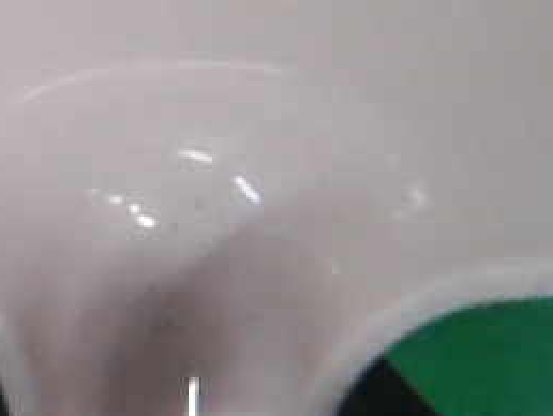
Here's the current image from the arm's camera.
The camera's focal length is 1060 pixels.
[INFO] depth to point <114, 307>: 0.10 m.
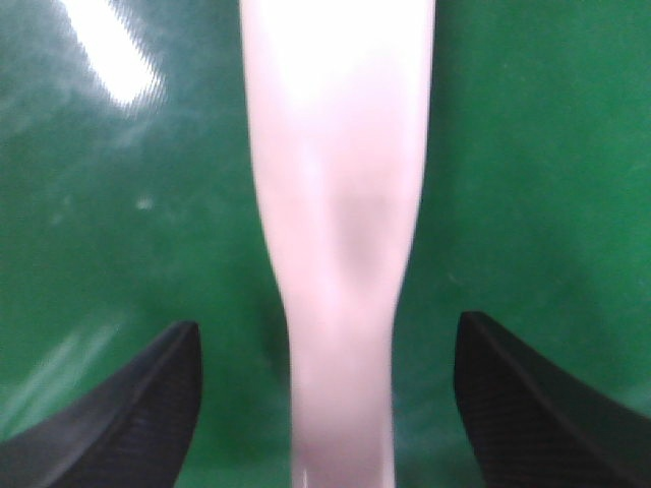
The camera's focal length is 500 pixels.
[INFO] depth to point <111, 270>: 0.17 m.
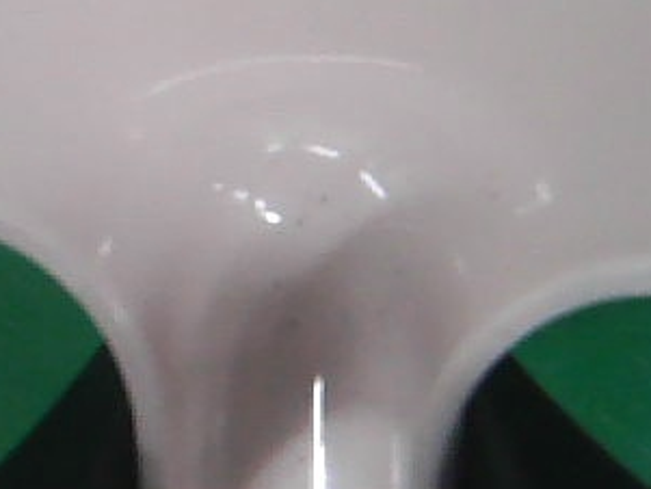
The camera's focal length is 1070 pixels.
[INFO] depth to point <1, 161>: 0.11 m.
